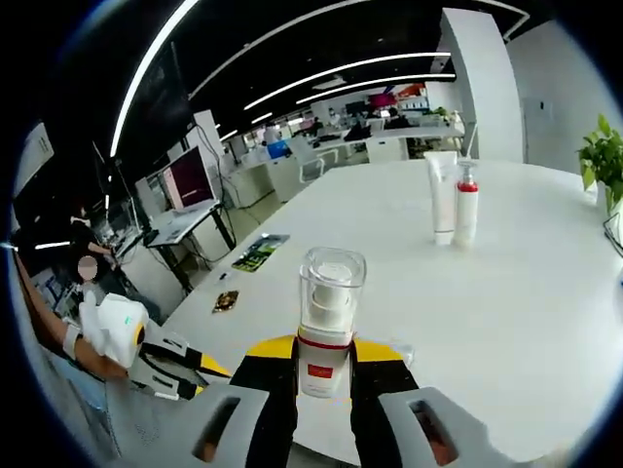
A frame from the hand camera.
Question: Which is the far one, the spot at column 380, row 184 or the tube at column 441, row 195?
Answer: The spot at column 380, row 184

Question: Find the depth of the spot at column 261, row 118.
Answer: 487.8 centimeters

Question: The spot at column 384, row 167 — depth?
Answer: 95.1 centimeters

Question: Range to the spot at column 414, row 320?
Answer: 26.1 centimeters

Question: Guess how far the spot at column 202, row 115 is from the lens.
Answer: 336.2 centimeters

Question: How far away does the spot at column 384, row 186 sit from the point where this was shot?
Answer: 71.7 centimeters

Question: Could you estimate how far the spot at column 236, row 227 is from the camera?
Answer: 283.7 centimeters

